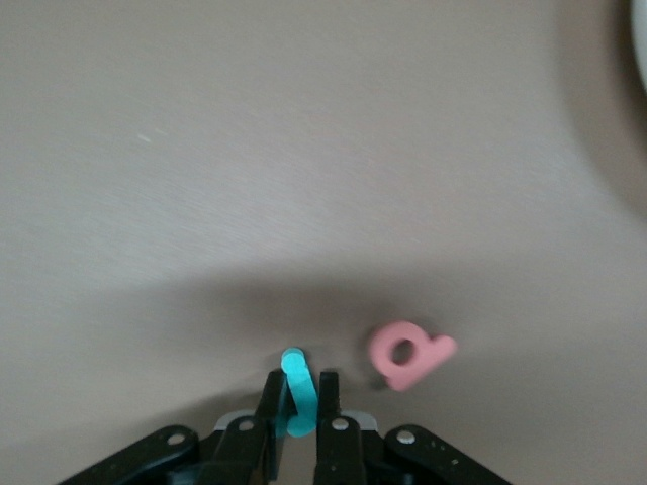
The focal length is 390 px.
The point at [367, 94] is at a depth of 0.171 m.
The scene depth at the point at [463, 69] is 0.177 m.
The actual distance between the point at [463, 69] and the point at [367, 94] is close to 0.047 m.
Between the point at [36, 432] and the point at [126, 362], the distance is 0.041 m.
The z-distance from the camera to the point at [126, 362] is 0.155 m.
In terms of distance to the camera, between the point at [36, 432] and the point at [125, 461] the larger belongs to the point at [36, 432].
From where the picture was taken, the point at [326, 203] is about 0.168 m away.
The distance between the lens and the point at [22, 230] is 0.152 m.
